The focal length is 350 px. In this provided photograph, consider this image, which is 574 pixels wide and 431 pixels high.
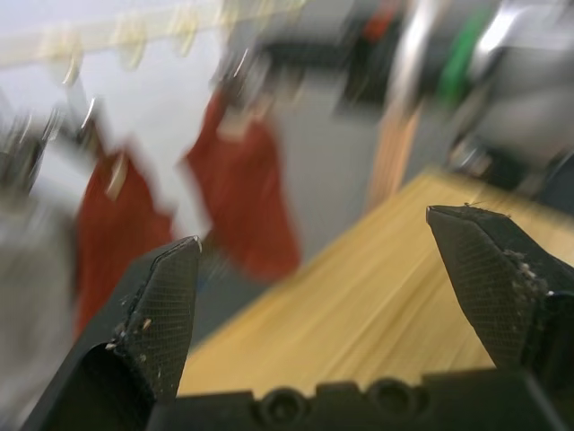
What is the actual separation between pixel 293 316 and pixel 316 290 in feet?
0.132

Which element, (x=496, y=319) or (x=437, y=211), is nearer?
(x=496, y=319)

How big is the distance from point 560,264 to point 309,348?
0.895 feet

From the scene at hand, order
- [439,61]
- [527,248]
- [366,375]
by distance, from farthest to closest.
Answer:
[366,375], [439,61], [527,248]

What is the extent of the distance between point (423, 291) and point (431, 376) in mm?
347

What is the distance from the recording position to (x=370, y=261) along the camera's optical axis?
0.404m

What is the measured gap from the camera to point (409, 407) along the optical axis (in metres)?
0.052

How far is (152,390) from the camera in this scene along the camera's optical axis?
0.068 m

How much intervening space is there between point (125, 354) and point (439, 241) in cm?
8.7

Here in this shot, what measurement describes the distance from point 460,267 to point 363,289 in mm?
290

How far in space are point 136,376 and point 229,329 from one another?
266mm

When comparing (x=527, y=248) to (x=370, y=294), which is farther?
(x=370, y=294)

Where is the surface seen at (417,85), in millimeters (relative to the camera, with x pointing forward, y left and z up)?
(208, -76, 75)

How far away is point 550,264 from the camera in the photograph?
0.065 m

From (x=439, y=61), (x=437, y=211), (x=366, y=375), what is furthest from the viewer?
(x=366, y=375)

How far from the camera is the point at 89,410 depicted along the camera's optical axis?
59 millimetres

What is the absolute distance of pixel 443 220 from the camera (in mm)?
99

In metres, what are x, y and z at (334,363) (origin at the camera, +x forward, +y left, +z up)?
(0.305, -0.040, -0.129)

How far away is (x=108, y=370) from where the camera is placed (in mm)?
61

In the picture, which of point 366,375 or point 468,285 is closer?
point 468,285

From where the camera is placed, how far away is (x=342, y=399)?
0.178 ft

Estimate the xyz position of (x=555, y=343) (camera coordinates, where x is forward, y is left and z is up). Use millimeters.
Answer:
(61, -46, -23)

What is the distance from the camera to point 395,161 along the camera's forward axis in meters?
0.501
